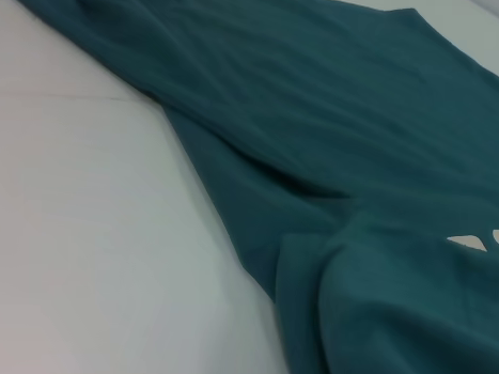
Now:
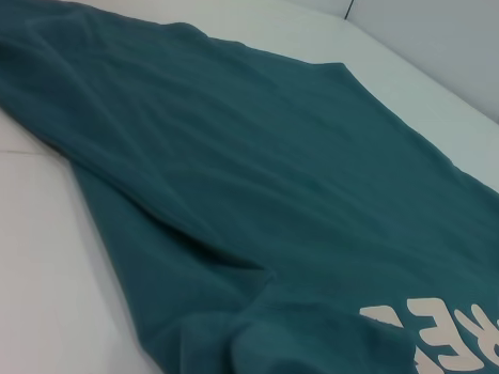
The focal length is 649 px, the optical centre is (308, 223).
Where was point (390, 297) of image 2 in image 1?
[476, 228]
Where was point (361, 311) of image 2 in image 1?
[449, 238]
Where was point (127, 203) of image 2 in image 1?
[218, 142]
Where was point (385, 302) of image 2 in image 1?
[470, 233]
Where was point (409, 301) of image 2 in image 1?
[495, 232]
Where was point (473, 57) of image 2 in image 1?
out of view
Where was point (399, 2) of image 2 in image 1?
out of view
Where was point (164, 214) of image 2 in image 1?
[253, 152]
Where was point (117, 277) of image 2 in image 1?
[215, 207]
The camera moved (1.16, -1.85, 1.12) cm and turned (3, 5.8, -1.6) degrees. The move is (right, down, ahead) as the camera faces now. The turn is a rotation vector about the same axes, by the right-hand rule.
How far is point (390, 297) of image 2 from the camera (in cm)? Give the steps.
Same point in image 1: (476, 228)
Lens distortion: small
Corrected for the turn = (476, 228) rotated by (-3, -5.8, 1.6) degrees = (407, 265)
Shift in y = 265 - 297 = -32 px
Pixels from centre = 265 - 223 = 42 px
Depth = (focal length * move down - pixels from centre * move ahead) / shift = (649 * (-1.85) - 42 * 1.12) / (-32) = (-1200.65 - 47.04) / (-32) = -1247.69 / (-32) = 39.0 cm
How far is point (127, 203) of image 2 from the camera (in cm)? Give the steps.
Same point in image 1: (218, 142)
Lens distortion: small
Corrected for the turn = (218, 142) rotated by (-3, -5.8, 1.6) degrees = (152, 172)
Shift in y = 172 - 203 = -31 px
Pixels from centre = 172 - 223 = -51 px
Depth = (focal length * move down - pixels from centre * move ahead) / shift = (649 * (-1.85) - (-51) * 1.12) / (-31) = (-1200.65 - (-57.12)) / (-31) = -1143.53 / (-31) = 36.9 cm
